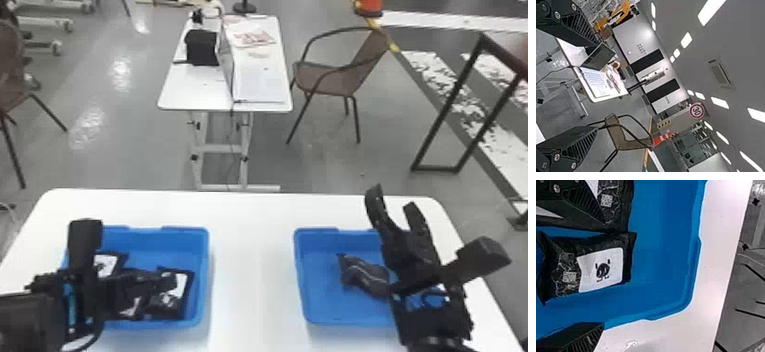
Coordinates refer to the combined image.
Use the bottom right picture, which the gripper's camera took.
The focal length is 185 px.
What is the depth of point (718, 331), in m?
2.08
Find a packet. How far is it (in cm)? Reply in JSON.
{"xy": [586, 269], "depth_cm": 21.6}
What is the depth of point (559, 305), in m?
0.26
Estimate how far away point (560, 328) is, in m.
0.23
